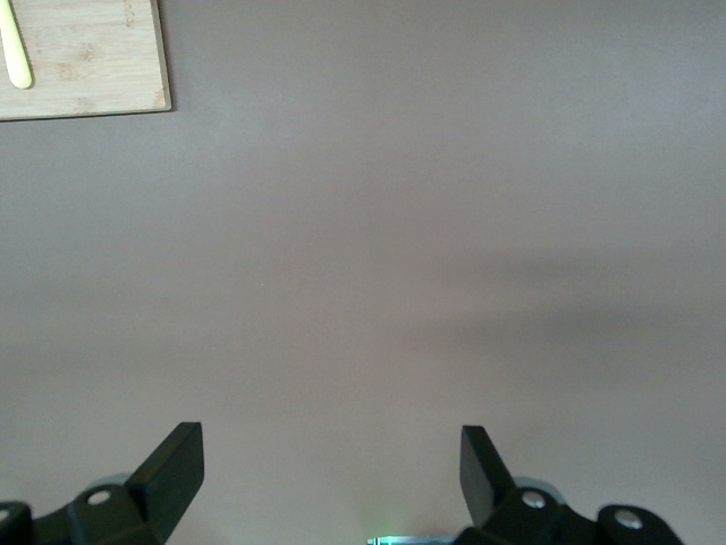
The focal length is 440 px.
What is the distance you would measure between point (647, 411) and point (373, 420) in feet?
1.270

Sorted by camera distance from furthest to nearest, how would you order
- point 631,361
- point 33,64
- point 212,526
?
point 212,526 > point 631,361 > point 33,64

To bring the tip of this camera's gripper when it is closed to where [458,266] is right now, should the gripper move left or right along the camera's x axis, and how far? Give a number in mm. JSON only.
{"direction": "right", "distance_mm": 131}

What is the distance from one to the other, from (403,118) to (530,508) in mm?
485

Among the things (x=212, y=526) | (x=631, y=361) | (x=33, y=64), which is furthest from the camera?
(x=212, y=526)

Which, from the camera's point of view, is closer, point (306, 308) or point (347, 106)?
point (347, 106)

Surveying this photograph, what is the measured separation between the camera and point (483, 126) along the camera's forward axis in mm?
524

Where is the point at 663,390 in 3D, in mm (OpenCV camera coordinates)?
(415, 161, 607)

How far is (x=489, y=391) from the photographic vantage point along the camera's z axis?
0.609m

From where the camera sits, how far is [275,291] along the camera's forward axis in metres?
0.576

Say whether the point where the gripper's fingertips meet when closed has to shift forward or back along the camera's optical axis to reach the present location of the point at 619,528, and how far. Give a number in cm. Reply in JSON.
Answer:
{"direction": "back", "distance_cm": 7.1}

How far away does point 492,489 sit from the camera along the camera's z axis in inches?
4.48

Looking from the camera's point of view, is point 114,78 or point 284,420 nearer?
point 114,78

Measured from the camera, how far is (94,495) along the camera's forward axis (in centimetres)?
13.8

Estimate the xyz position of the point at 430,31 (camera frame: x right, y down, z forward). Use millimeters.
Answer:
(74, -278, 500)

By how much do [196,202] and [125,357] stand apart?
241 millimetres

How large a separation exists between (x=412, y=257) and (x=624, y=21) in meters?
0.362

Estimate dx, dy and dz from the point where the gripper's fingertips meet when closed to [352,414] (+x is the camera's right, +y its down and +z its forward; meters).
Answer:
(-0.008, 0.139, 0.456)

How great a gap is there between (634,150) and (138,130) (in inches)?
23.74

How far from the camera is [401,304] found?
0.580m

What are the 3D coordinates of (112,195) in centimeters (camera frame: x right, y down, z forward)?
(-31.8, -9.8, 54.7)

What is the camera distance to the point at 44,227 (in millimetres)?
557

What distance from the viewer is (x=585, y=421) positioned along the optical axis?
620 mm

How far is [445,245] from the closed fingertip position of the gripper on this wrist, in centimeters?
42.3

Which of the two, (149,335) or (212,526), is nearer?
(149,335)

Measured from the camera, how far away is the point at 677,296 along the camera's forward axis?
574 millimetres

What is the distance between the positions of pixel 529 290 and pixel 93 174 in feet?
1.877
